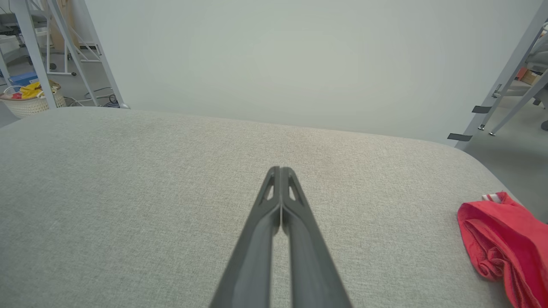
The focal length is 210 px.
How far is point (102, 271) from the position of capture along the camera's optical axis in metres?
0.210

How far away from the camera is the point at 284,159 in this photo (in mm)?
360

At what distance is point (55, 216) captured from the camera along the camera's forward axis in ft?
0.836

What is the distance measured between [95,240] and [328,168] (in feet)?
1.068

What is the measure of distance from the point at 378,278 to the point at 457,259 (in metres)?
0.104

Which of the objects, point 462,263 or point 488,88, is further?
point 488,88

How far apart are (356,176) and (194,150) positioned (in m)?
0.276

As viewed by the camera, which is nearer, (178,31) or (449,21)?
(449,21)

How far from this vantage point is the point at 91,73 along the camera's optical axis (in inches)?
77.45

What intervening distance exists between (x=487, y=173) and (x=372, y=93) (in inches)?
13.07

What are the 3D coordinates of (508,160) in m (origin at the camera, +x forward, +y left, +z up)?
(1.349, -1.593, -0.052)

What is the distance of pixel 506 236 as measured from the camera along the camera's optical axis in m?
0.222

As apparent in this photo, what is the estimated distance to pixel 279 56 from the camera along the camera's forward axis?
0.598 metres

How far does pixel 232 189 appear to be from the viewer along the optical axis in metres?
0.298

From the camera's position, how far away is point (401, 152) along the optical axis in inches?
16.16

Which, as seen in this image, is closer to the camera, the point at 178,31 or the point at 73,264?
the point at 73,264

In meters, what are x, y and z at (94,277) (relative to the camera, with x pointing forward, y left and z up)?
(0.205, 0.183, -0.128)
